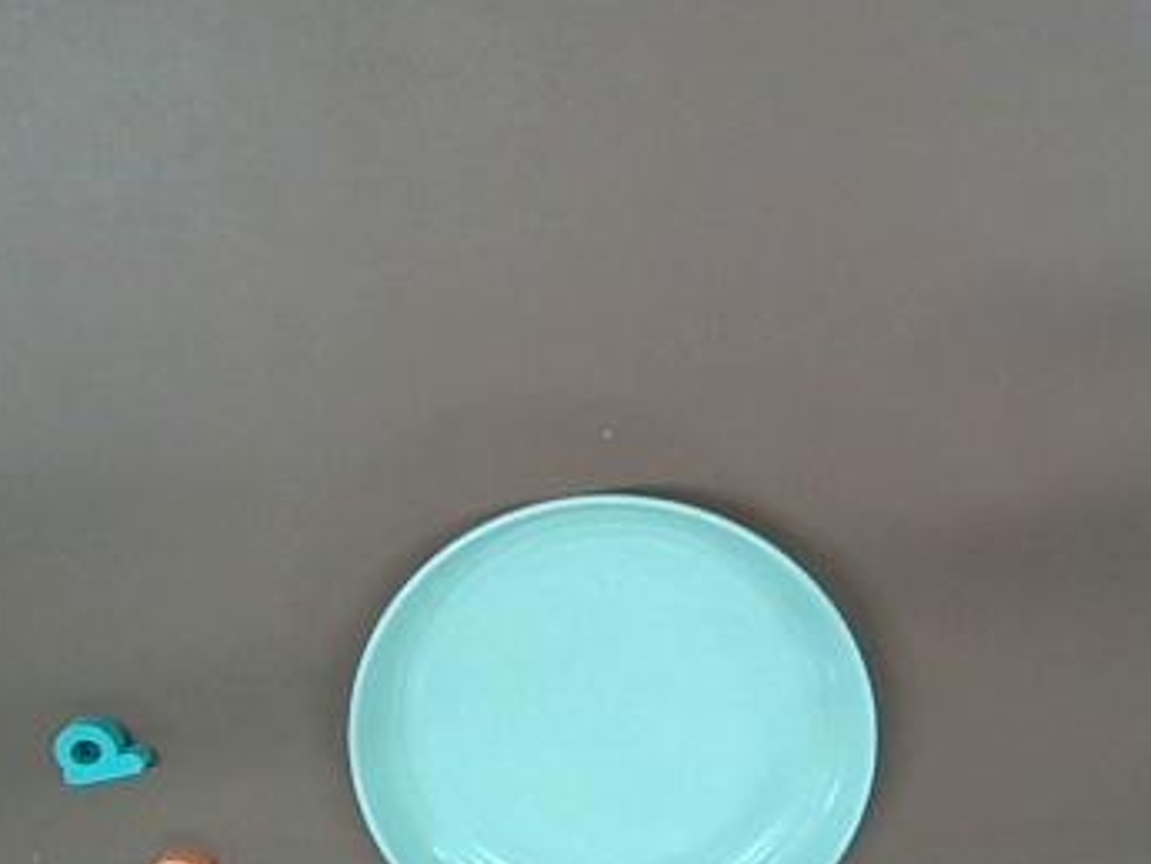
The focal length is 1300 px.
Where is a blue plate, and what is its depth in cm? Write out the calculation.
Position in the image: (608, 738)
Edge pixels: (351, 735), (875, 735)
Span in pixels = 875 - 351 = 524 px
True span ~ 19.8 cm
Depth = focal length * true span / span in pixels = 1300 * 19.8 / 524 = 49.1 cm
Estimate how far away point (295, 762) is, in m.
0.511
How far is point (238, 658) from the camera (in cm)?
50.0
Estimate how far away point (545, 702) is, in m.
0.506
